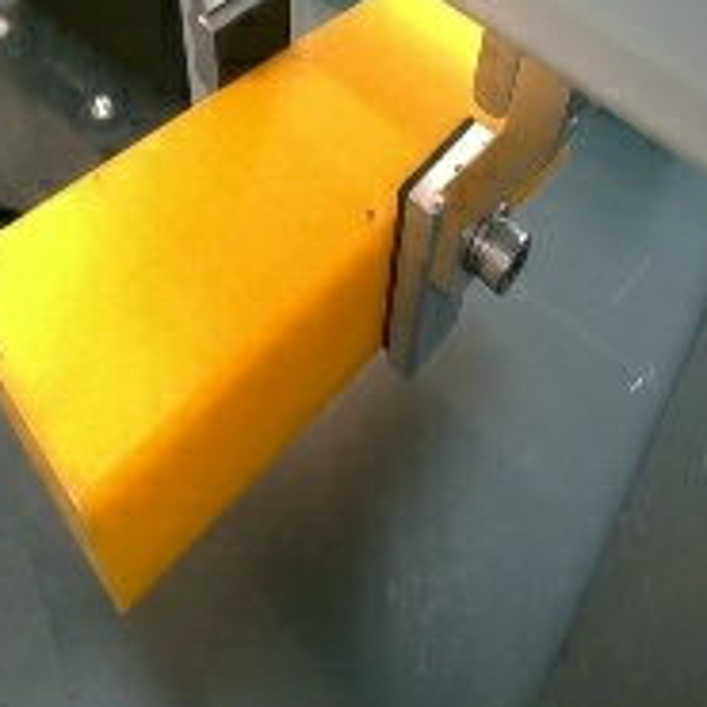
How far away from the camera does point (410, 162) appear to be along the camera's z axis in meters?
0.128

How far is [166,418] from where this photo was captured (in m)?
0.093

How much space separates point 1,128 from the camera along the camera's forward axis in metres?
0.243

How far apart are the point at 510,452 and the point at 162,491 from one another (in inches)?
5.12

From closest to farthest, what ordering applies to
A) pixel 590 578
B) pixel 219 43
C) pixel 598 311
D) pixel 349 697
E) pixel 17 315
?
pixel 17 315 < pixel 219 43 < pixel 349 697 < pixel 590 578 < pixel 598 311

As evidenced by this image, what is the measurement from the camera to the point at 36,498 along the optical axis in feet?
0.572

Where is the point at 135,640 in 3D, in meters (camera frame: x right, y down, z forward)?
(-0.060, 0.059, 0.158)

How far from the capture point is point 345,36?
0.152 m

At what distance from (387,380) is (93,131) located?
0.151m

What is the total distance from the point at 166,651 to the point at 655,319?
19.2cm

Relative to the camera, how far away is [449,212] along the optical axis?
11.3cm

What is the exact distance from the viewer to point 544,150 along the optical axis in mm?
113

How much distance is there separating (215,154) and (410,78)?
0.051 m

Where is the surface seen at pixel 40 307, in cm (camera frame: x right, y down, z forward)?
(-5.5, -0.6, 10.0)

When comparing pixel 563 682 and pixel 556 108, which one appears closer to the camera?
pixel 556 108

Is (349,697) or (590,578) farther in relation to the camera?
(590,578)

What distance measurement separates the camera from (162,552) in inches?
4.18

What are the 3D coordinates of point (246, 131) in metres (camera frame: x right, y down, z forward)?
(-0.023, -0.036, 0.129)

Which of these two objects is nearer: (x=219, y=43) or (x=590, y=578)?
(x=219, y=43)

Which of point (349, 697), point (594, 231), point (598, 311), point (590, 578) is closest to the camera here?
point (349, 697)

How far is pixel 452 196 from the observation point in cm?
11.3

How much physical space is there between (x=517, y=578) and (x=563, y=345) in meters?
0.073

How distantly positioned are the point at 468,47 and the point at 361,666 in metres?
0.125
